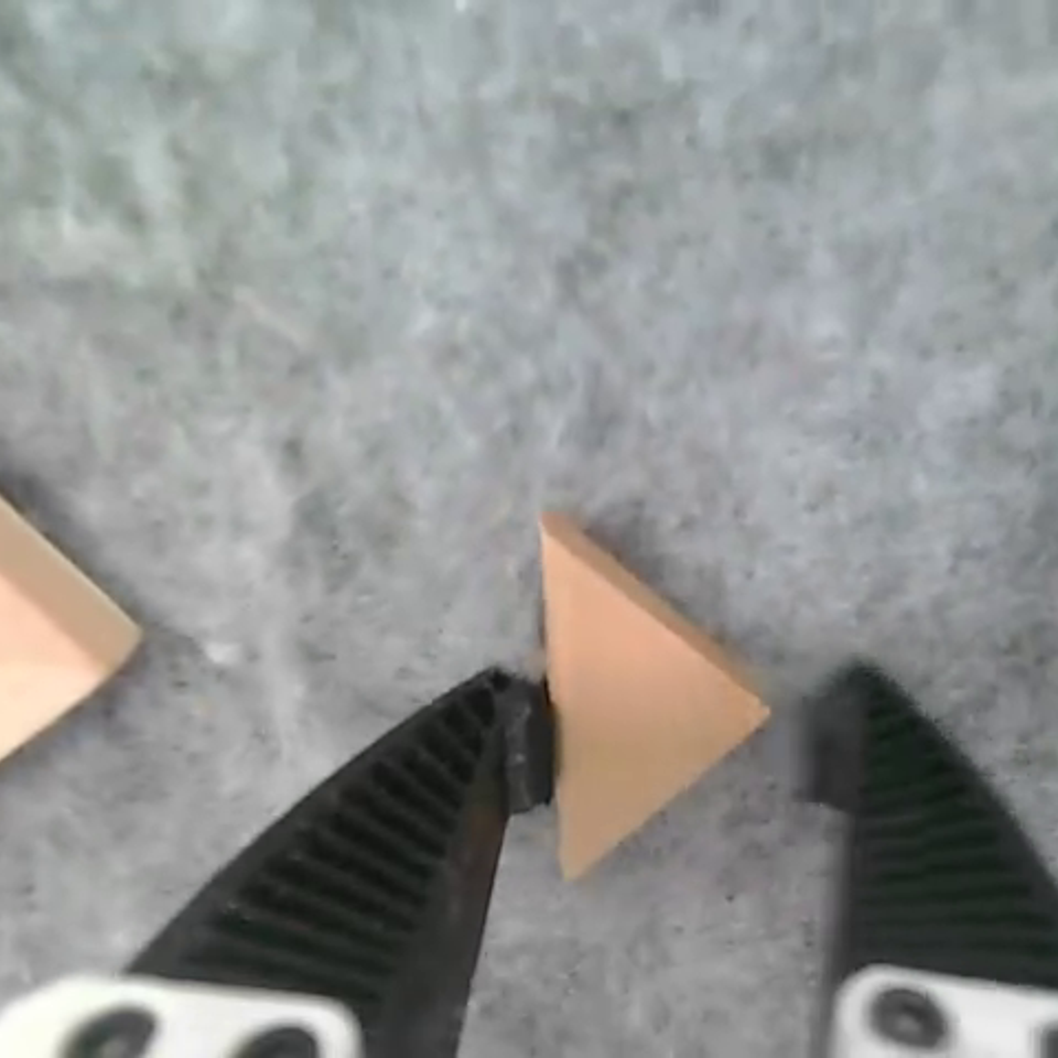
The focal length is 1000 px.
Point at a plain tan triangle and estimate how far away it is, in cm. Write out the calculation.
Pixel: (631, 686)
Opposite edges: (552, 696), (755, 683)
Size in the image = √((755 − 552)² + (696 − 683)²) = 203 px
Physical size ≈ 2.3 cm
Distance = focal length × physical size ÷ size in the image = 1000 × 2.3 ÷ 203 = 11.3 cm
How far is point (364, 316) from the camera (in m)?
0.098
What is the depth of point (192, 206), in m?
0.092
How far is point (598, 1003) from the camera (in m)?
0.141
